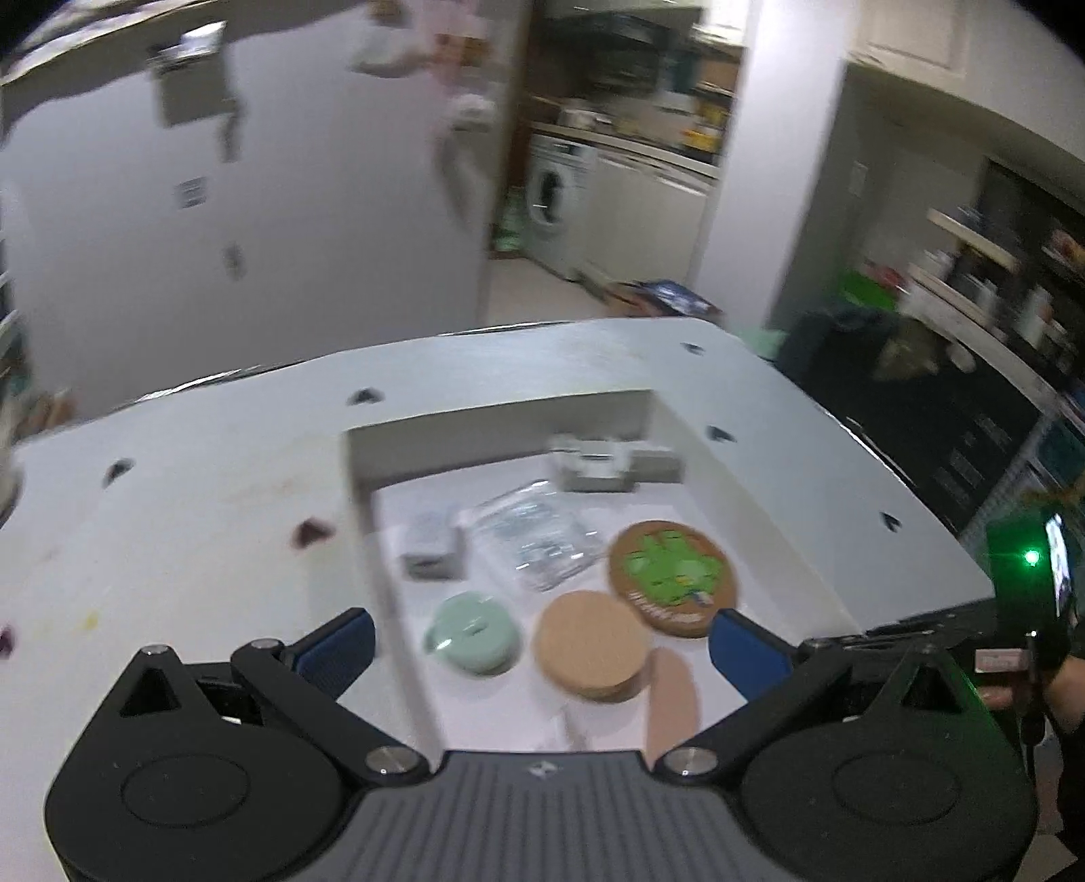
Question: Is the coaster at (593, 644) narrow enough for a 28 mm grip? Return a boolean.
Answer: False

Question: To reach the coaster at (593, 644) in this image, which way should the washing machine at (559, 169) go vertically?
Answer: Down.

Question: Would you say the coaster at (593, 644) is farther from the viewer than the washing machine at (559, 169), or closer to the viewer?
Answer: Closer.

